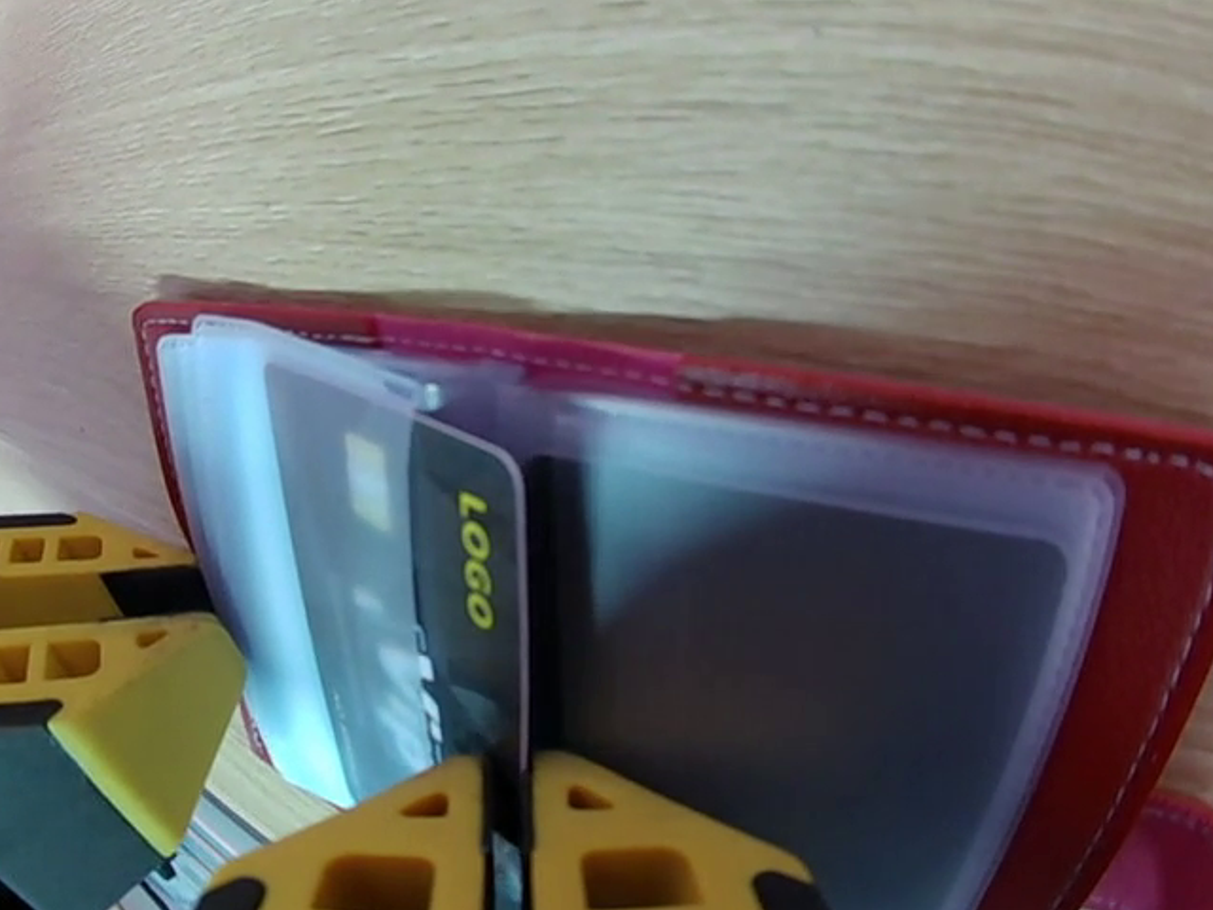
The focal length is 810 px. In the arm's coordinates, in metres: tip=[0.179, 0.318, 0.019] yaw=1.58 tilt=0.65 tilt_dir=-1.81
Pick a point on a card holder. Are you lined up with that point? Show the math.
Card holder: pixel (1138, 486)
Where the gripper would land if it went straight down: (559, 746)
Offset right in the picture ≈ 0.056 m
Offset up in the picture ≈ 0.050 m
Picture right, in the arm's axes = (cos(yaw), sin(yaw)) = (cos(1.58), sin(1.58)) = (-0.009, 1.000)
Picture up, in the arm's axes = (-sin(yaw), cos(yaw)) = (-1.000, -0.009)
Move = offset right × picture right + offset up × picture up = 0.056 × (-0.009, 1.000) + 0.050 × (-1.000, -0.009) = (-0.051, 0.056) m
Goal = tip + move = (0.179, 0.318) + (-0.051, 0.056) = (0.128, 0.374) m
Distance to move = √((-0.051)² + 0.056²) = 0.076 m
Lined up (within 0.02 m)? 0.076 ≥ 0.02, so no
